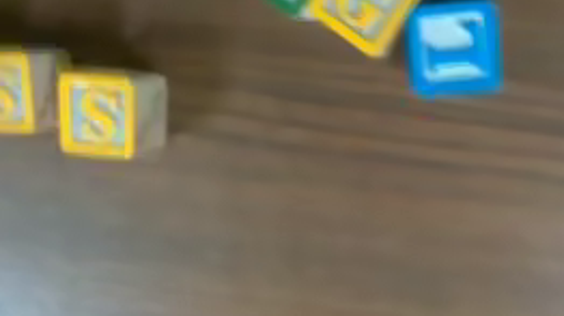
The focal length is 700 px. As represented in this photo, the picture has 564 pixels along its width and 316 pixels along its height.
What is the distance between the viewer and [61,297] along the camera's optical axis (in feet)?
1.098

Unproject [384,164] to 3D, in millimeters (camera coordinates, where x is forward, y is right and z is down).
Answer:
(284, 43, 3)

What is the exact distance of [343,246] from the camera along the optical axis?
0.966 feet

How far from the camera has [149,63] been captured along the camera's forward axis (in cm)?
30.2

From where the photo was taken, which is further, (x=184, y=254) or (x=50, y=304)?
(x=50, y=304)

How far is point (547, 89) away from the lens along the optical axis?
0.859 ft

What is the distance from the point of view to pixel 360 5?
0.806 ft

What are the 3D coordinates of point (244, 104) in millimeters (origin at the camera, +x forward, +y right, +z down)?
(295, -14, -22)

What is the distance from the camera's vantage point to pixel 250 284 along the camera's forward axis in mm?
309

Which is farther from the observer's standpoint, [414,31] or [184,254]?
[184,254]

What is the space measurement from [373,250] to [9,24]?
0.183m

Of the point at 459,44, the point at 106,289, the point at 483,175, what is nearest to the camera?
the point at 459,44

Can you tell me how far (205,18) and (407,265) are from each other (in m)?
0.132

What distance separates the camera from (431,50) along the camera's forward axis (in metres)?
0.242

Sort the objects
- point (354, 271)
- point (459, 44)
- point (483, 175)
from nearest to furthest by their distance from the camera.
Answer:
point (459, 44) → point (483, 175) → point (354, 271)

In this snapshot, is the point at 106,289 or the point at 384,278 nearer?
the point at 384,278

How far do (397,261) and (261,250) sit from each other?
2.32 inches

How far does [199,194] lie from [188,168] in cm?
1.2

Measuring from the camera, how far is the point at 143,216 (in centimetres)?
31.6

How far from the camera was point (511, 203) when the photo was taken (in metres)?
0.273

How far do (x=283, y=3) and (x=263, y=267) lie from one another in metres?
0.116

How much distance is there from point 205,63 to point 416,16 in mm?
95

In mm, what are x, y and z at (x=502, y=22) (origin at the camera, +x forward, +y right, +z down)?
(262, 85, -52)
